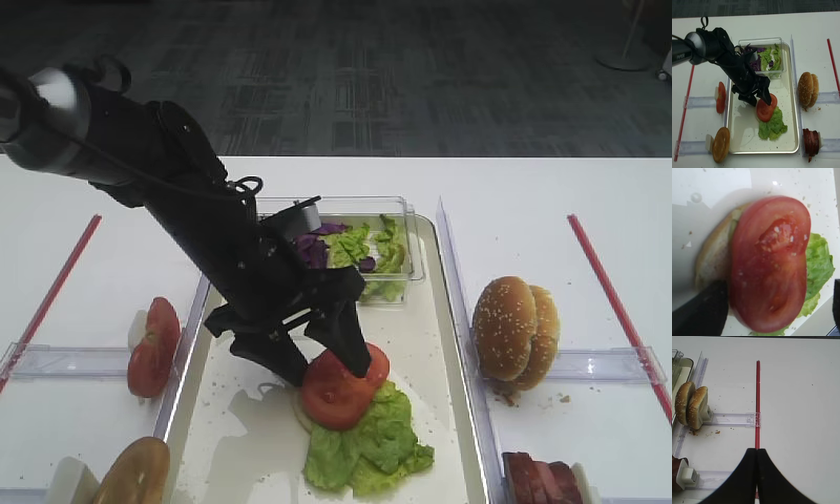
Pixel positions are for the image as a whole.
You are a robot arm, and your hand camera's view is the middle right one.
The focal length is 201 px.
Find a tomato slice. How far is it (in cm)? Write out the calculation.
Position in the image: (771, 263)
Opposite edges: (764, 332), (773, 196)
Size in the image = sqrt((773 - 764)^2 + (332 - 196)^2) = 136 px
True size: about 8.9 cm
Depth = focal length * true size / size in the image = 201 * 8.9 / 136 = 13.2 cm
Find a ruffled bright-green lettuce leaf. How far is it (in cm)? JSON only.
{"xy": [818, 263], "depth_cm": 16.8}
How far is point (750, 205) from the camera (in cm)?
12.3
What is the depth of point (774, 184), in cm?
14.4
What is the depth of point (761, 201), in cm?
12.2
